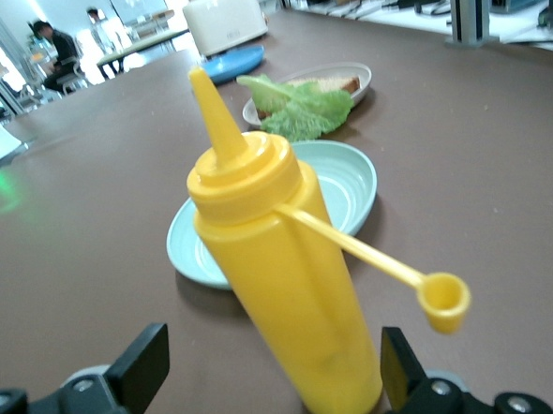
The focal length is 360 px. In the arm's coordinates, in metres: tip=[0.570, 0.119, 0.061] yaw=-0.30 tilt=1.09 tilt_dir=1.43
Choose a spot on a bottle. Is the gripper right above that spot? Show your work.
Bottle: at (281, 293)
Going straight down, the gripper lands at: (278, 333)
Offset right in the image ≈ 0.017 m
Offset up in the image ≈ -0.016 m (measured in the arm's xy plane; from this camera angle, the point appears above the landing spot)
Image right, in the arm's axes = (cos(yaw), sin(yaw)) = (cos(-0.30), sin(-0.30)) = (0.955, -0.296)
Image up, in the arm's axes = (-sin(yaw), cos(yaw)) = (0.296, 0.955)
Move = offset right · image right + offset up · image up = 0.017 · (0.955, -0.296) + (-0.016) · (0.296, 0.955) = (0.011, -0.020) m
Goal = tip + move = (0.570, 0.119) + (0.011, -0.020) = (0.581, 0.099) m
Distance to move = √(0.011² + (-0.020)²) = 0.023 m
Lined up (within 0.02 m)? 0.023 ≥ 0.02, so no
